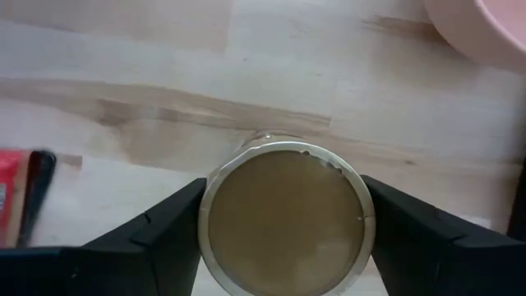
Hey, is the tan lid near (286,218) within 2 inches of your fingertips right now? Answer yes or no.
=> Yes
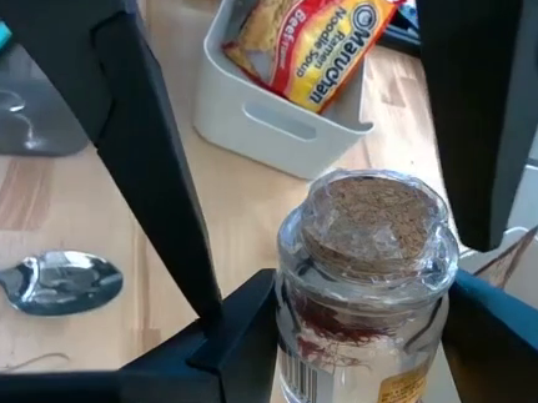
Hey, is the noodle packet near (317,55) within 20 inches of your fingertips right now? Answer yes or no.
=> Yes
